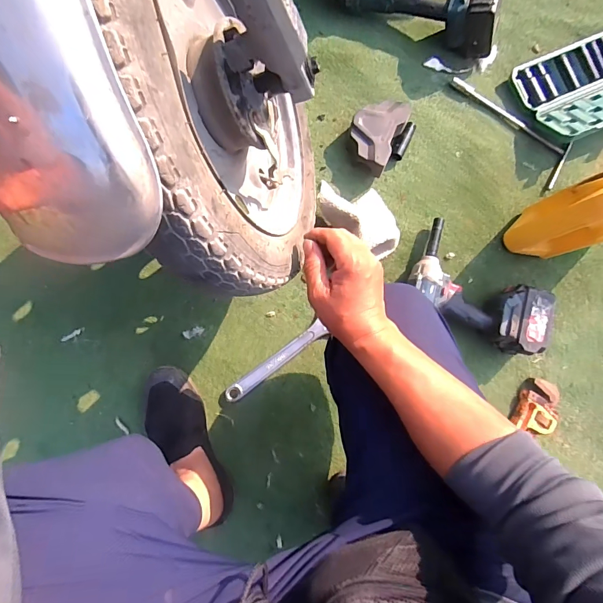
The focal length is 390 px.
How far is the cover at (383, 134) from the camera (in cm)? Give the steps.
Edge pixels: (380, 102), (379, 176)
Physical size ≈ 14.3 cm
Size in pixels = √((380 - 379)² + (176 - 102)²) = 74 px
Depth = focal length · physical size / size in pixels = 390 · 14.3 / 74 = 75.4 cm
